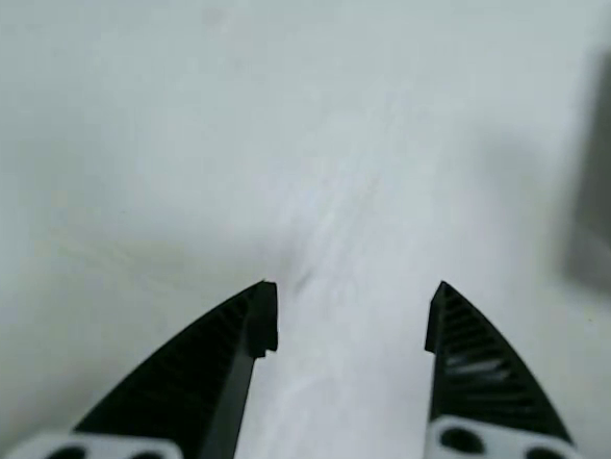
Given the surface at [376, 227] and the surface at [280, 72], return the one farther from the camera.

The surface at [280, 72] sits farther back.

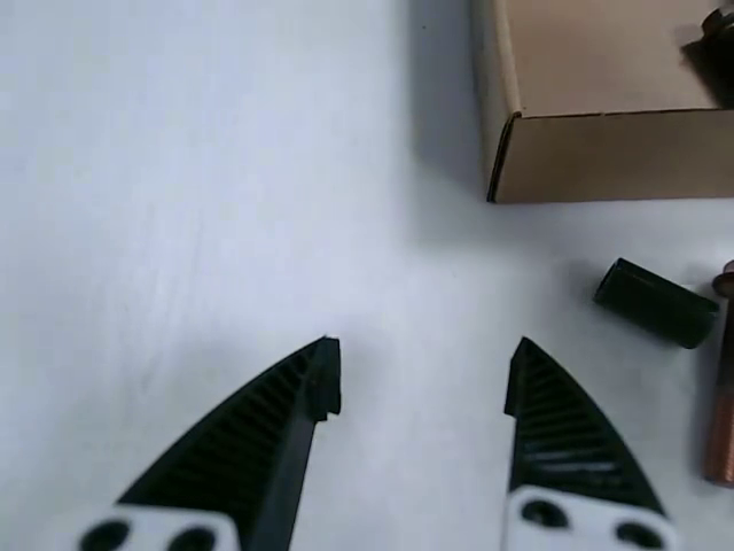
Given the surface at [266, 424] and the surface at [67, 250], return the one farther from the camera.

The surface at [67, 250] sits farther back.

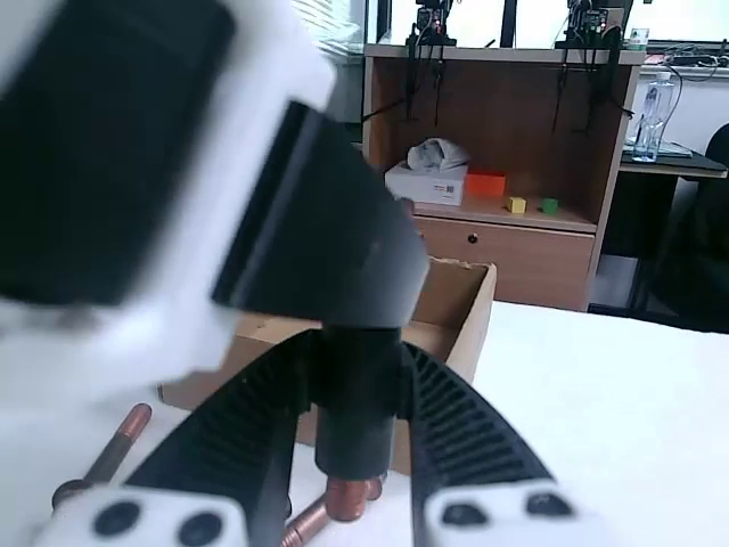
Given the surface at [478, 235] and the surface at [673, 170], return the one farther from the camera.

The surface at [673, 170] sits farther back.

